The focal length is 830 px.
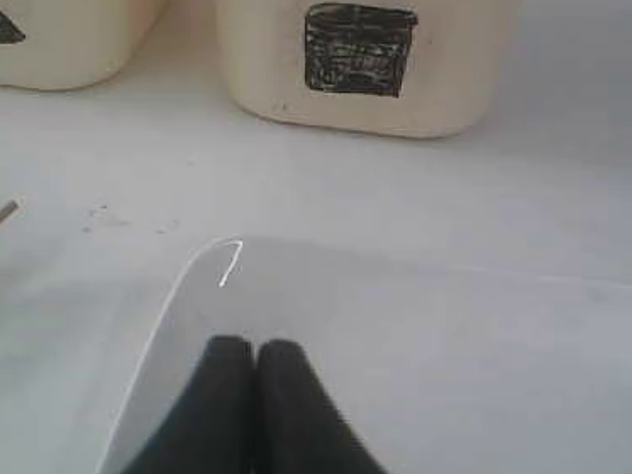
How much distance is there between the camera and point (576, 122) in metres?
0.51

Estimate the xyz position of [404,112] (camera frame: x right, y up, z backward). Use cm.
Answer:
(4.9, 6.9, -46.5)

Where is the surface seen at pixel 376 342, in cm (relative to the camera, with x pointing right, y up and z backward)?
(2.5, -4.4, -35.7)

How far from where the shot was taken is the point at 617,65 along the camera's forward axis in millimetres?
566

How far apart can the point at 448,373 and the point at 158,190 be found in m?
0.18

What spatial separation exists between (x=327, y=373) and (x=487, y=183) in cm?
16.3

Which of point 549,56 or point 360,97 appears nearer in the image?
point 360,97

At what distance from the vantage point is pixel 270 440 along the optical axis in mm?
92

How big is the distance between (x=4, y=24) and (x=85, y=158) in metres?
0.10

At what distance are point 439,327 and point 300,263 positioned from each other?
2.67 inches

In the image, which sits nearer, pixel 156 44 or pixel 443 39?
pixel 443 39

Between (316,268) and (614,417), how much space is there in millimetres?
134

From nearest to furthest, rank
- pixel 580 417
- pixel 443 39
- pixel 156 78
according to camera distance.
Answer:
1. pixel 580 417
2. pixel 443 39
3. pixel 156 78

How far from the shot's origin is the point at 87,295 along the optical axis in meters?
0.37

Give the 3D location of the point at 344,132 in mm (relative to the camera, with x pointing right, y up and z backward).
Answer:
(17, 60, -483)

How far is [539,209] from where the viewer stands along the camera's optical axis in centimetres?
43.8

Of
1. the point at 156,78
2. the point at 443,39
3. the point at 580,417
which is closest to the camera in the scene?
the point at 580,417

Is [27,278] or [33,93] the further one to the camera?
[33,93]

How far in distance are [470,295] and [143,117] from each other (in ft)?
0.72

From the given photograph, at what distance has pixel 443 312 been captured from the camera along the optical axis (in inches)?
14.72

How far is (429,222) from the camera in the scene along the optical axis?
42.3 cm

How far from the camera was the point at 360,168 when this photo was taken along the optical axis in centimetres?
45.7

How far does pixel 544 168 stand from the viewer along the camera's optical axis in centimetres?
46.7
